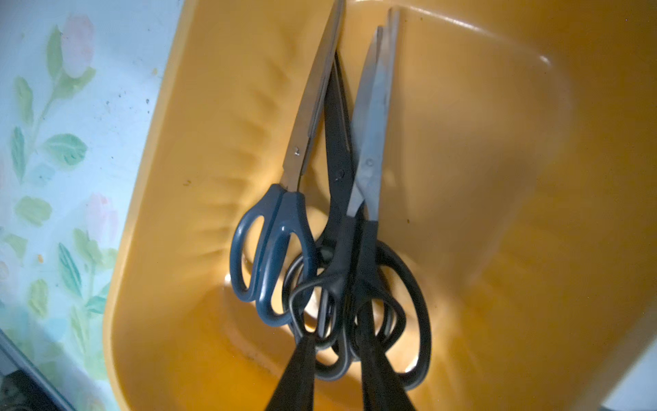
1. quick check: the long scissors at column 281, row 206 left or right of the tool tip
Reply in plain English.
That's left.
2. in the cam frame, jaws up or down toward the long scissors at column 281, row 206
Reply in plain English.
Needs to go up.
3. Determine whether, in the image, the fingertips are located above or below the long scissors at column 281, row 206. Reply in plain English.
In the image, the fingertips are below the long scissors at column 281, row 206.
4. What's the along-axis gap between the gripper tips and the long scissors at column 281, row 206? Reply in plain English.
2.0 inches or so.
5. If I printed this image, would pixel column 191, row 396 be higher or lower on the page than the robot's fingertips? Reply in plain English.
Pixel column 191, row 396 is lower in the image.
